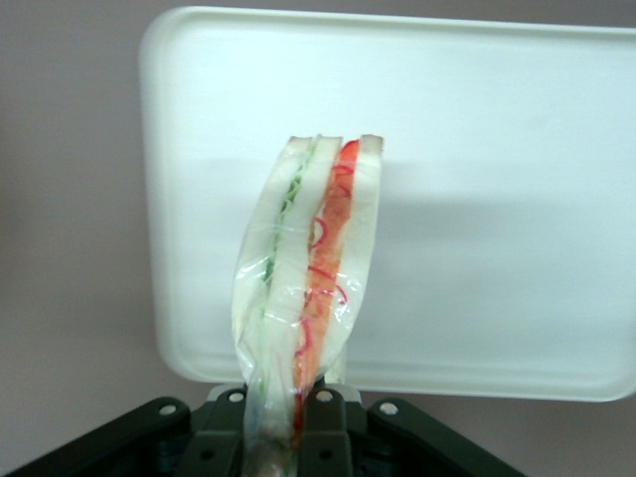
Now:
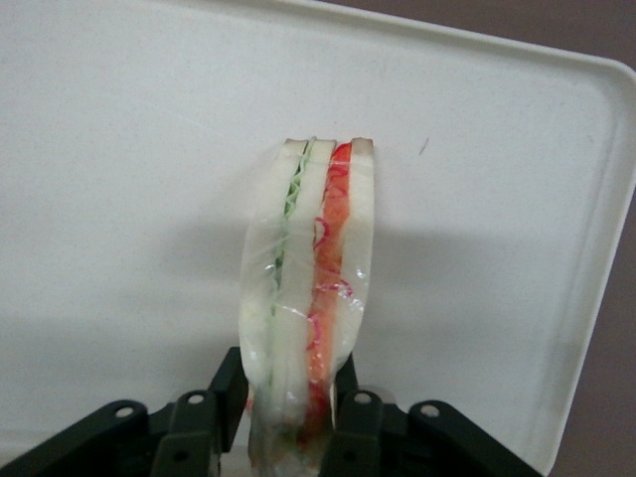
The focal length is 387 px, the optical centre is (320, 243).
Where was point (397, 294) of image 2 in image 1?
[514, 239]
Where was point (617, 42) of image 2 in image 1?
out of view
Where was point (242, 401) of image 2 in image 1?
on the gripper
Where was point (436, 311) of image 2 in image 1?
[545, 251]
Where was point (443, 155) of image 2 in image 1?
[550, 127]
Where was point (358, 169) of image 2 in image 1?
moved
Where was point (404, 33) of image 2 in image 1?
[518, 33]
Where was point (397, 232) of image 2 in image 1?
[513, 191]
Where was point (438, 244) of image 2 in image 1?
[546, 198]
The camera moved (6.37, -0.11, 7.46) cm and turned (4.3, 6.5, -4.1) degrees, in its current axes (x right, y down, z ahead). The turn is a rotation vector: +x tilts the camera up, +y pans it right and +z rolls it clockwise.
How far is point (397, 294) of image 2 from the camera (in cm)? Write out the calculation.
Match in image 1: (514, 239)
Lens distortion: small
With the camera's turn undone = (514, 239) rotated by (-4.3, -6.5, 4.1) degrees = (461, 279)
Disparity in x = 461 - 397 = 64 px
Pixels from centre = 461 - 320 = 141 px
Depth = (focal length * move right - pixels from centre * move ahead) / disparity = (387 * 6.37 - 141 * 7.46) / 64 = (2465.19 - 1051.86) / 64 = 1413.33 / 64 = 22.1 cm
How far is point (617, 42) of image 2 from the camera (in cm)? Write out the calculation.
Match in image 1: out of view, so can't triangulate
Estimated depth ≈ 20.2 cm
